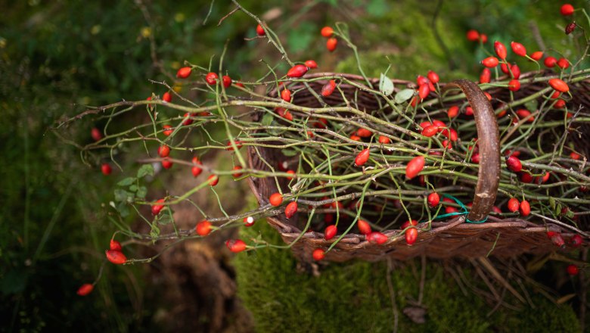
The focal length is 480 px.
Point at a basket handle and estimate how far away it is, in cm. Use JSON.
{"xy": [485, 148], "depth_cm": 46.8}
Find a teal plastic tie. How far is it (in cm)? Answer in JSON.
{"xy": [458, 213], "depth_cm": 52.4}
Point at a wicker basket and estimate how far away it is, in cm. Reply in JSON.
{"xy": [439, 233], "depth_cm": 52.8}
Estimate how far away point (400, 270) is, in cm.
71.8
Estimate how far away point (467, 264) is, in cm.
71.7
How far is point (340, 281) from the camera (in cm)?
70.6
